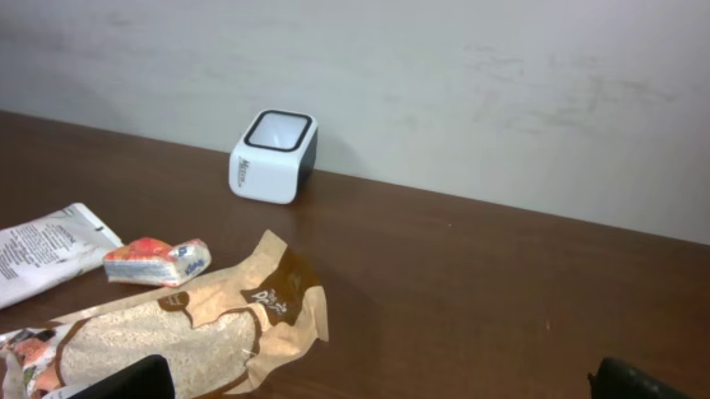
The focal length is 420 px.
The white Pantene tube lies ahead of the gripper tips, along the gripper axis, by 23.1 cm.
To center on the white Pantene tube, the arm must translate left.
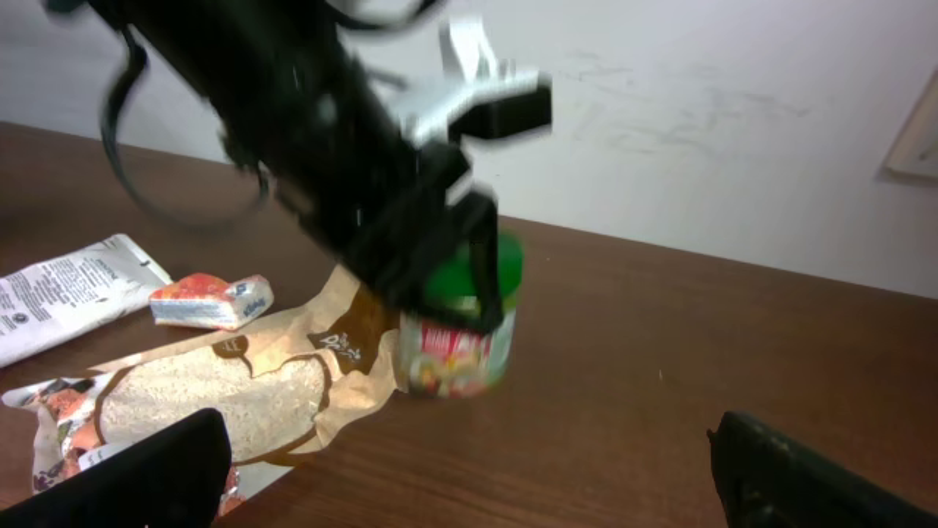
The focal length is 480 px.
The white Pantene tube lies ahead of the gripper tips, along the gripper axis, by 23.1 cm.
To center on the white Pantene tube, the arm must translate left.
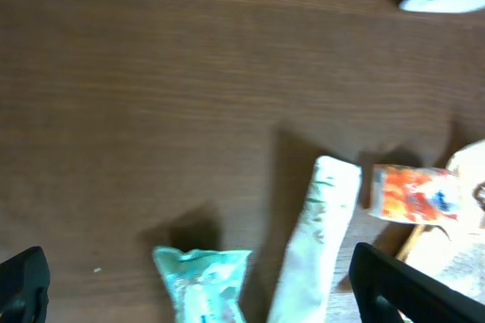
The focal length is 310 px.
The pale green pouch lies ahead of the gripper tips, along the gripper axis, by 11.4 cm.
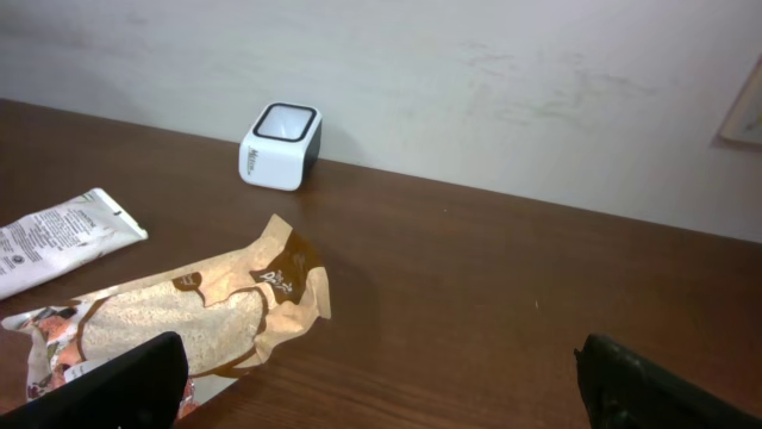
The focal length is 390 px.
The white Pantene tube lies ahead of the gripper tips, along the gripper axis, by 23.6 cm.
